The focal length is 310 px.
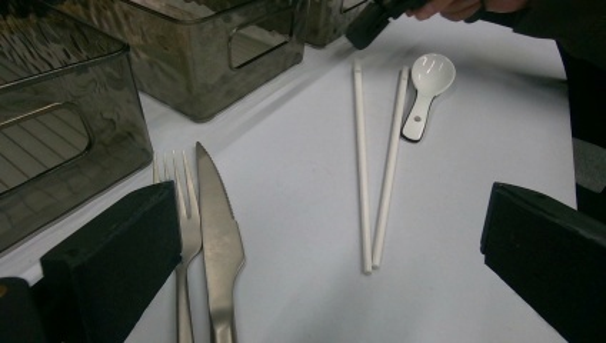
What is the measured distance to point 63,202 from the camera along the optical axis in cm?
16.6

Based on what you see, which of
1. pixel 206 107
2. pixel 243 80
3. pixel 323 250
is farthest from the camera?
pixel 243 80

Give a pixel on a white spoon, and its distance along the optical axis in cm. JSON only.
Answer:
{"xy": [428, 86], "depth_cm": 31.0}

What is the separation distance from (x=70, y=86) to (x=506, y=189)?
17.7 centimetres

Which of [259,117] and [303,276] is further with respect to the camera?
[259,117]

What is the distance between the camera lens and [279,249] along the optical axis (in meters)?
0.174

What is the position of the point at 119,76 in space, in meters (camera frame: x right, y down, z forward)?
(-0.095, -0.049, 0.159)

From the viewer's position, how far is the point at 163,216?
77mm

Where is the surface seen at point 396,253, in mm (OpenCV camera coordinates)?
(55, 48, 181)

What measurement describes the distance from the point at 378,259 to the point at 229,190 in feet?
0.327

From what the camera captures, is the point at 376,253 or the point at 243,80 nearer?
the point at 376,253

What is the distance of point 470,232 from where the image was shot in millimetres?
198

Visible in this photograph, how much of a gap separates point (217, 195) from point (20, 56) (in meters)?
0.215

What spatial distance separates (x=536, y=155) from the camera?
262mm

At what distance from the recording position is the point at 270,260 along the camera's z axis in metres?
0.169

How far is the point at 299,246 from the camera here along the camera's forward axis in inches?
6.96

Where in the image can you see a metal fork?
(182, 215)

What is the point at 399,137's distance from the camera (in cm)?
25.7

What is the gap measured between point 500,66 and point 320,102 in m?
0.254
